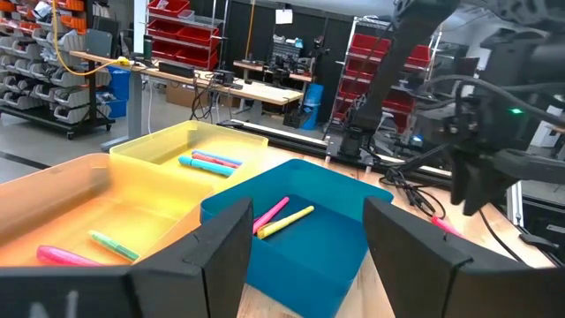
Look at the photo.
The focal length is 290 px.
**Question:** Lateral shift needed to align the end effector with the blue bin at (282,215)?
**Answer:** left 0.015 metres

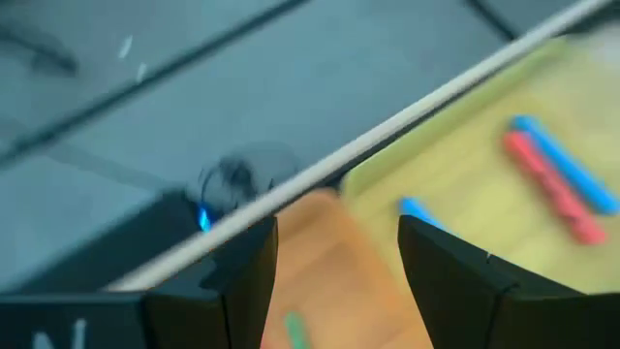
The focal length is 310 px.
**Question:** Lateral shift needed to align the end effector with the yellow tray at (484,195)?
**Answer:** right 0.149 metres

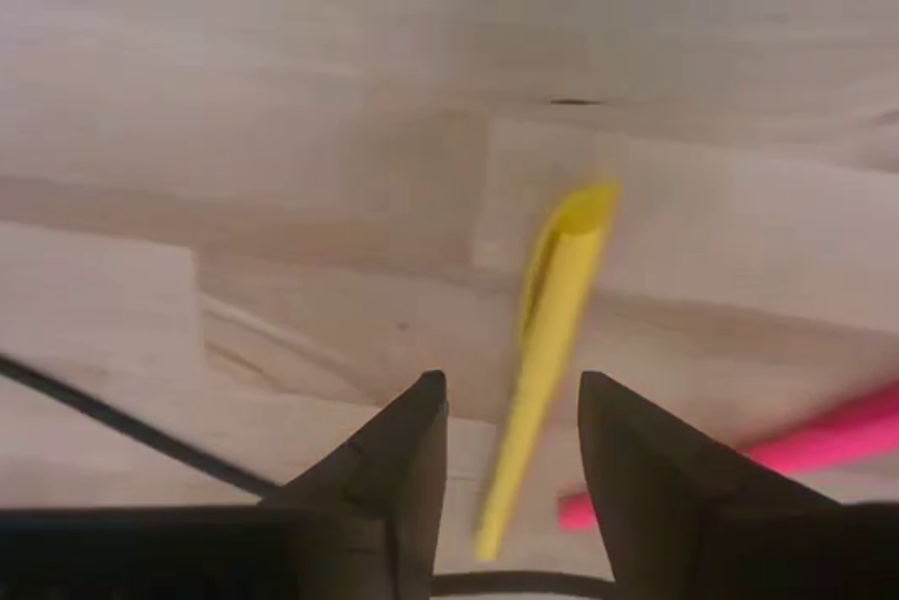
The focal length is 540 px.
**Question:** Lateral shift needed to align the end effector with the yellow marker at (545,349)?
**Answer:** right 0.011 metres

